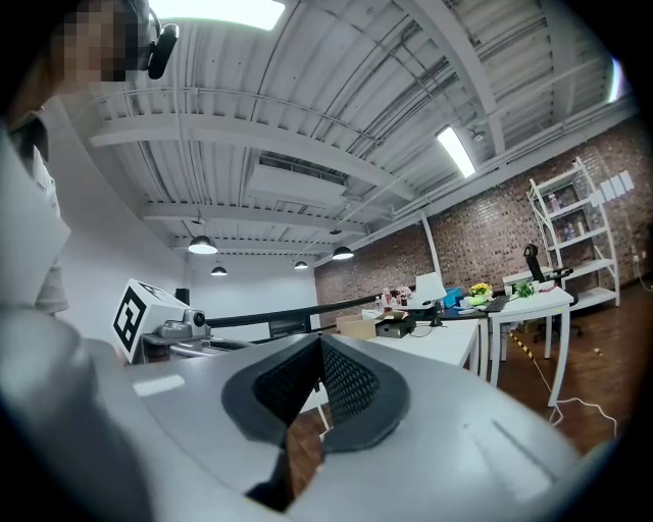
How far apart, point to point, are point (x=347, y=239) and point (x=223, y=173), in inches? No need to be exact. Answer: 174
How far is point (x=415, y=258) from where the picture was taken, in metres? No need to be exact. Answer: 3.39
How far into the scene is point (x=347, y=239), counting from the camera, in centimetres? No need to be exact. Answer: 563
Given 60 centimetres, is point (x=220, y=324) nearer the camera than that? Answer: no
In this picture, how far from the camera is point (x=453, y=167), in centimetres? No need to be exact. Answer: 226
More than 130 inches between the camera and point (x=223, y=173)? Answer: no
